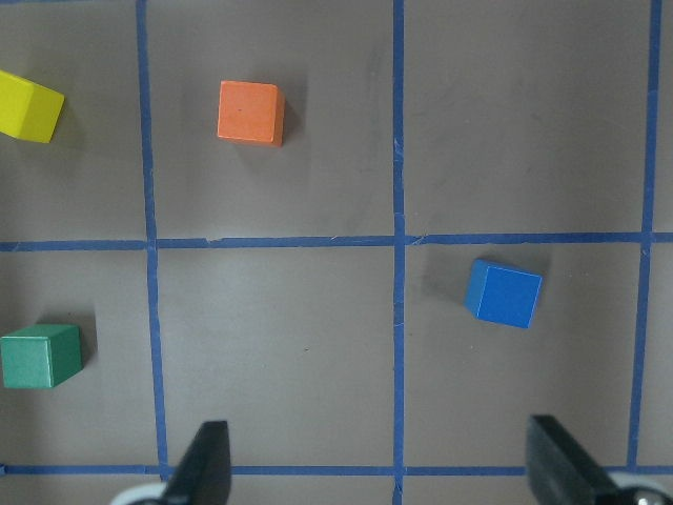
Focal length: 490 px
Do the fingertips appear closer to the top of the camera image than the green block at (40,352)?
No.
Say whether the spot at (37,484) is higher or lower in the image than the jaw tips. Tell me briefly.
The spot at (37,484) is lower in the image.
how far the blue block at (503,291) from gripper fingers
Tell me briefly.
My estimate: 29.9 centimetres.
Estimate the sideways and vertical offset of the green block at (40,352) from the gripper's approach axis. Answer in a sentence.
It's 28.8 centimetres left and 6.7 centimetres down.
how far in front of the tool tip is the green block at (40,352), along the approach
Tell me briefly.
About 28.3 centimetres along the axis.
